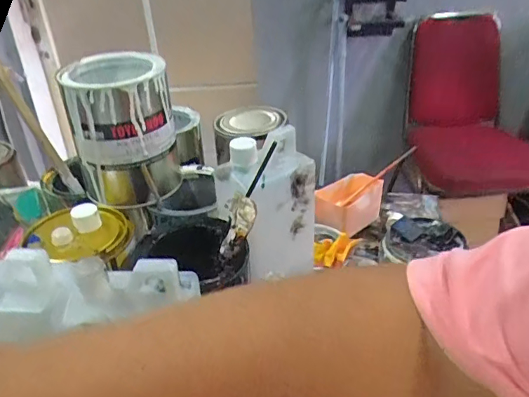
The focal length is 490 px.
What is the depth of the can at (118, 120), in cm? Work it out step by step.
Opposite edges: (107, 52), (133, 205)
Actual size ≈ 16.9 cm
Size in pixels = √((133 - 107)² + (205 - 52)²) = 155 px
Distance from the camera = focal length × actual size / size in pixels = 490 × 16.9 / 155 = 53.4 cm
